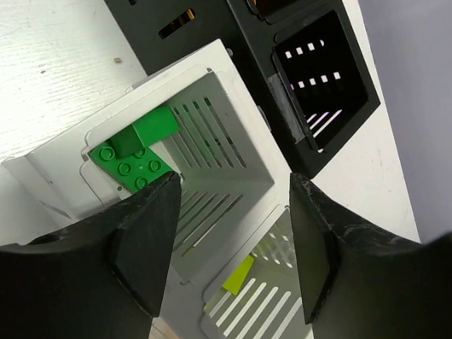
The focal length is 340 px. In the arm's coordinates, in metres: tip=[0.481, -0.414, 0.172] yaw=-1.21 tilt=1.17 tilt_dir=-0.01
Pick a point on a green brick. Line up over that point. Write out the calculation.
Green brick: at (159, 124)
Going straight down, the gripper lands at: (133, 184)
Error right in the image ≈ 0.000 m
Error up in the image ≈ 0.037 m
Image right, in the arm's axes = (cos(yaw), sin(yaw)) = (cos(-1.21), sin(-1.21)) = (0.353, -0.936)
Image up, in the arm's axes = (-sin(yaw), cos(yaw)) = (0.936, 0.353)
Move = error right × image right + error up × image up = 0.000 × (0.353, -0.936) + 0.037 × (0.936, 0.353) = (0.035, 0.013) m
New position = tip + move = (0.481, -0.414) + (0.035, 0.013) = (0.516, -0.401) m
Length of the move = √(0.035² + 0.013²) = 0.037 m
Lined up before moving (within 0.02 m)? 0.037 ≥ 0.02, so no
